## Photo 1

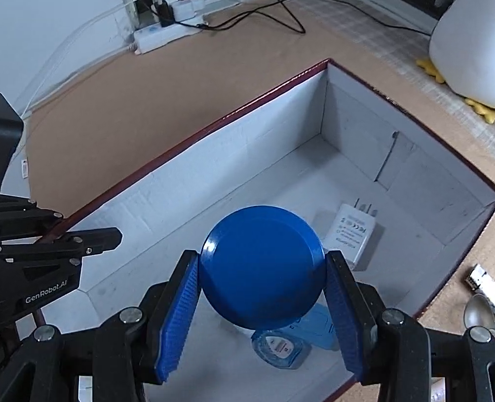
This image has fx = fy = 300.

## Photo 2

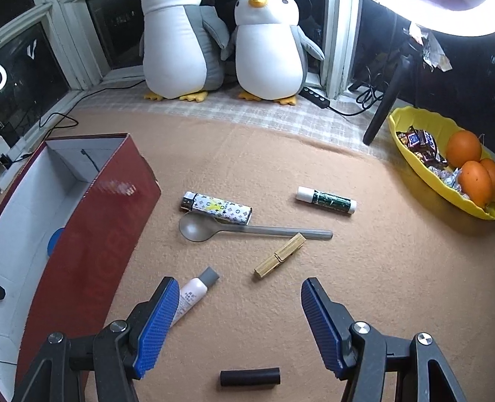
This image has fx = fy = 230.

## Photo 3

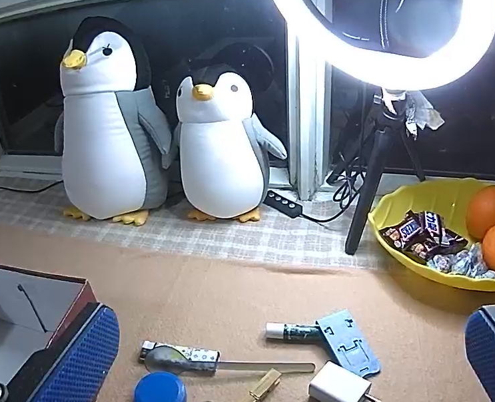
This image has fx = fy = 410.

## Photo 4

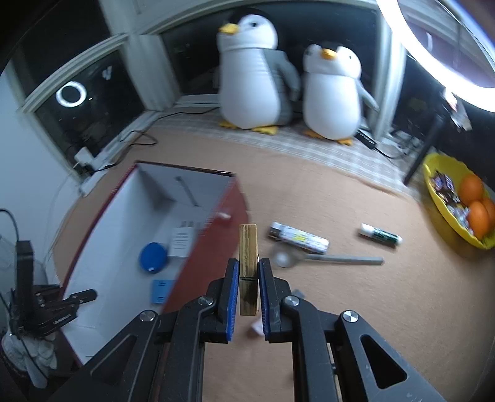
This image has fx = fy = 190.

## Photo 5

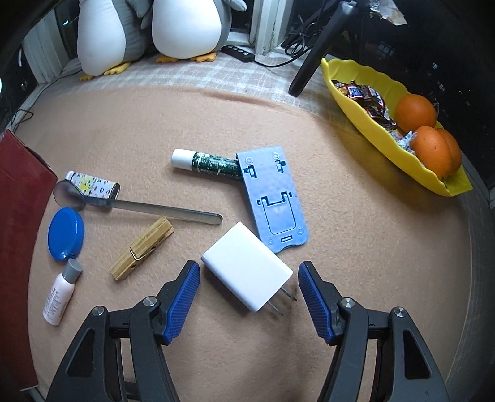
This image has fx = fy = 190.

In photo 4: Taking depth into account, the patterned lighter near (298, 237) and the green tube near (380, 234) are 4.9 in apart.
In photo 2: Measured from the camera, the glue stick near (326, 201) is 9.9 in away.
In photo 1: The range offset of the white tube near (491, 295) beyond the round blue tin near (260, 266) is 3.9 in.
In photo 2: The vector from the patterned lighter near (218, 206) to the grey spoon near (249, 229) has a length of 1.7 in.
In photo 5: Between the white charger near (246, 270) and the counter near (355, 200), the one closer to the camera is the white charger.
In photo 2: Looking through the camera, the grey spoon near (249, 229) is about 9.7 in away.
